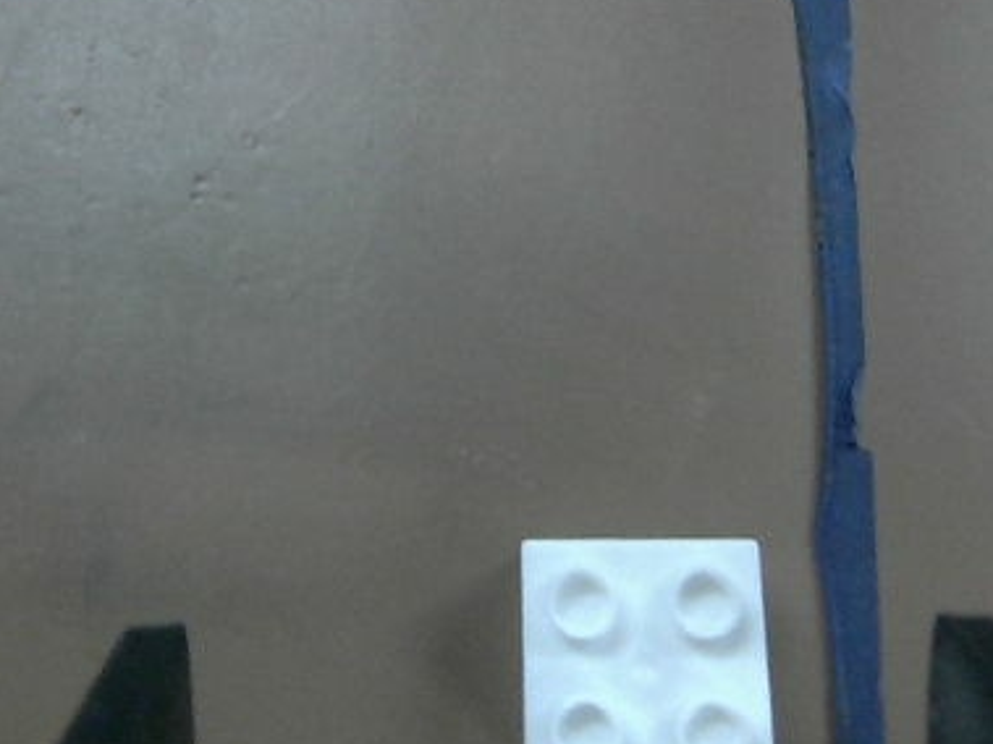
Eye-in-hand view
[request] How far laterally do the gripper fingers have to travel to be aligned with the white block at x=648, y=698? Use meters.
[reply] right 0.012m
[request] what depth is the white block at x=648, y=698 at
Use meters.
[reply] 0.156m
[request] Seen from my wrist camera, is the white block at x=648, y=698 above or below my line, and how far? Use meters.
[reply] down 0.004m
